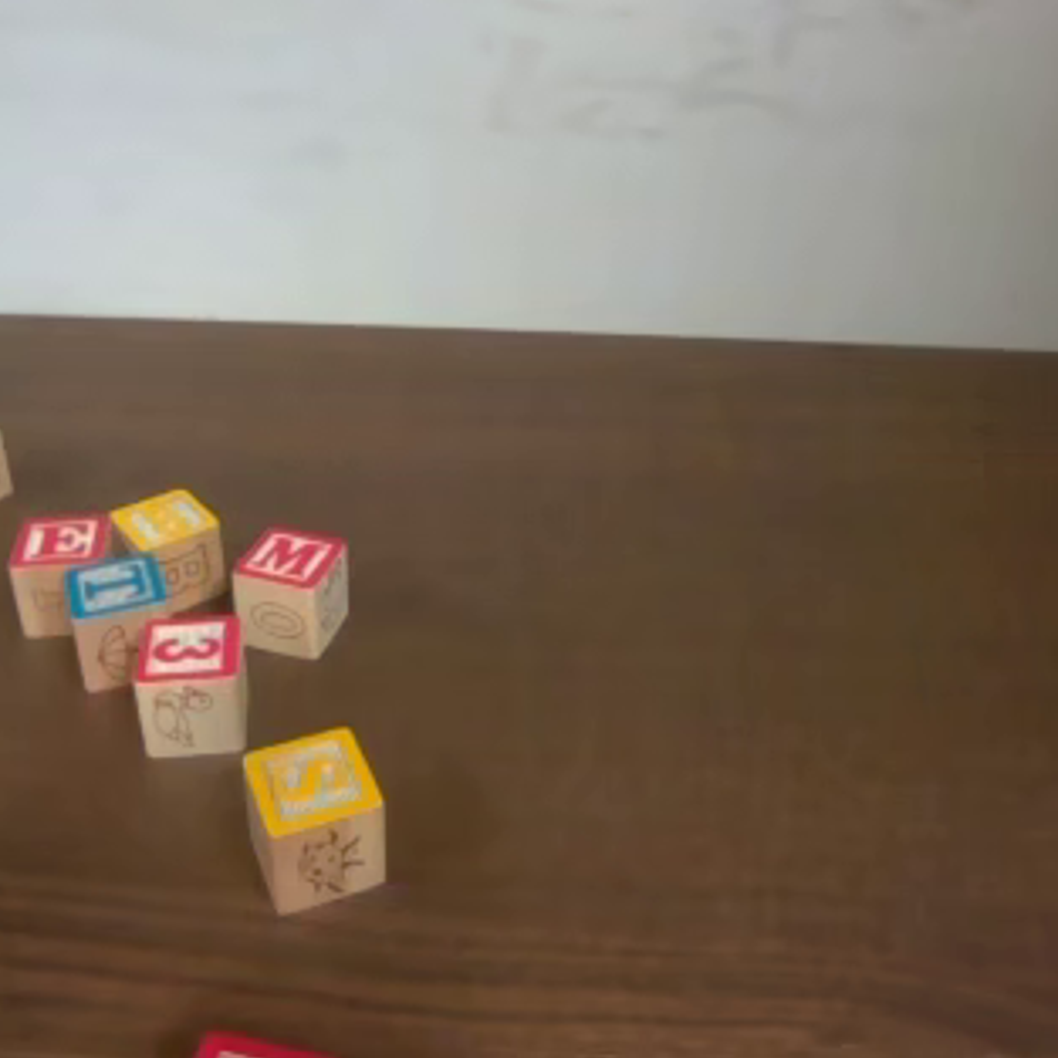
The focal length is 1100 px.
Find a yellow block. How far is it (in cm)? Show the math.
Location: (309, 779)
Edge pixels: (258, 797), (365, 766)
Size in pixels = √((365 − 258)² + (797 − 766)²) = 111 px
Physical size ≈ 2.9 cm
Depth = focal length × physical size / size in pixels = 1100 × 2.9 / 111 = 28.7 cm
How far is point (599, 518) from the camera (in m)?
0.46
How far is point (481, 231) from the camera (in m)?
0.60
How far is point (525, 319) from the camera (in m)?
0.63
